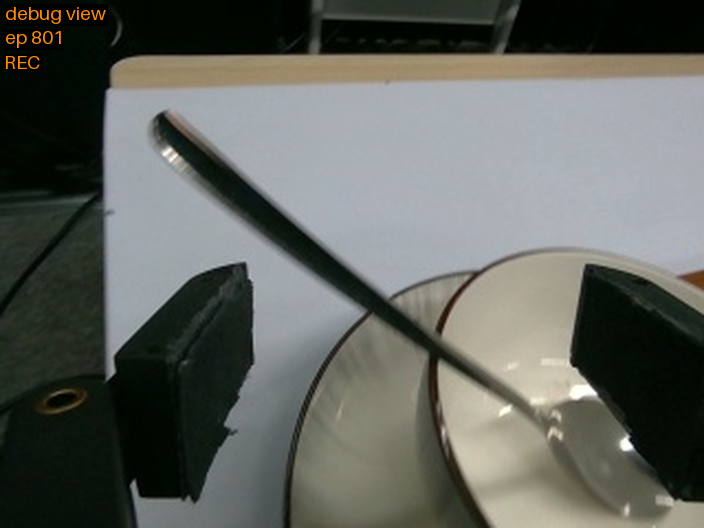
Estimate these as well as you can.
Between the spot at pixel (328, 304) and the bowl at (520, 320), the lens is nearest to the bowl at (520, 320).
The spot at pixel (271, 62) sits 42.5 cm from the camera.
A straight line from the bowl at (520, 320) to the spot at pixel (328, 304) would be 9.2 cm long.
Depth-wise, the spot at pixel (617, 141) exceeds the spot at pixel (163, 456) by 29.5 cm.
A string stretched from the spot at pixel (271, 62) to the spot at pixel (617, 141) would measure 29.8 cm.
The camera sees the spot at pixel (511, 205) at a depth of 28.8 cm.
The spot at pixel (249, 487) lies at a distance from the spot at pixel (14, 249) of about 113.8 cm.
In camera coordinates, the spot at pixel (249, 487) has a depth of 16.0 cm.
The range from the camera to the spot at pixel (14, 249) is 105.4 cm.
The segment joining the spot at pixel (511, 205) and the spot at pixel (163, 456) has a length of 25.9 cm.
